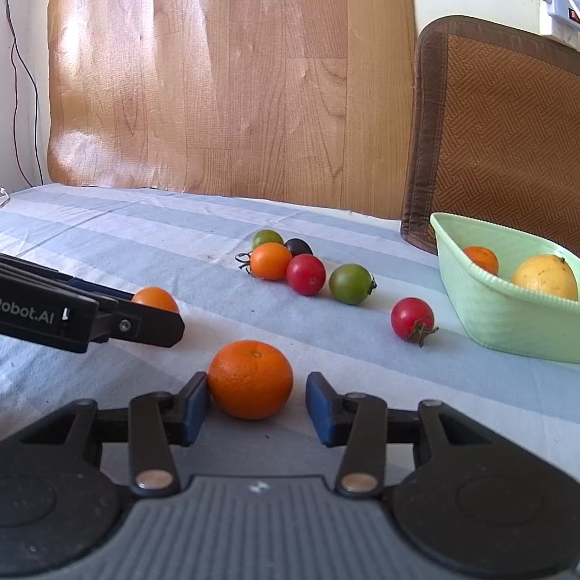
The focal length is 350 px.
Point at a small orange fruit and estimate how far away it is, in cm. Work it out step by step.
Position in the image: (250, 376)
Edge pixels: (208, 379), (293, 379)
Size in the image = 293 − 208 = 85 px
Physical size ≈ 3.3 cm
Depth = focal length × physical size ÷ size in the image = 350 × 3.3 ÷ 85 = 13.6 cm
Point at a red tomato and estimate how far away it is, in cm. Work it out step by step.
Position in the image: (306, 273)
Edge pixels: (289, 263), (322, 285)
Size in the image = √((322 − 289)² + (285 − 263)²) = 40 px
Physical size ≈ 2.9 cm
Depth = focal length × physical size ÷ size in the image = 350 × 2.9 ÷ 40 = 25.4 cm
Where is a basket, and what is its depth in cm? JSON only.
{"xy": [505, 317], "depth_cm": 17.4}
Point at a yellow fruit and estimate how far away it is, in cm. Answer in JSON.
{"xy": [547, 273], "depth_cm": 18.7}
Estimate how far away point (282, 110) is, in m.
0.45
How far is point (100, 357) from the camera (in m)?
0.19
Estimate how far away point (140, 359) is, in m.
0.19
